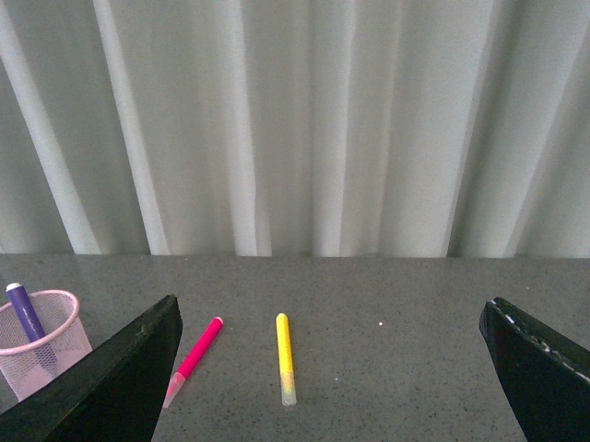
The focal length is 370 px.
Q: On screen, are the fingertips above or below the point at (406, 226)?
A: below
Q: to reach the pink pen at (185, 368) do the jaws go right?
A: nope
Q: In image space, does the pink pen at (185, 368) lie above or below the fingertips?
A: below
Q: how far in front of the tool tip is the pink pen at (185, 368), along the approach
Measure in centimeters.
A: roughly 20.8 cm
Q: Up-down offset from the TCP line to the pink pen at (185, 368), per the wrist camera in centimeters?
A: down: 28.8 cm
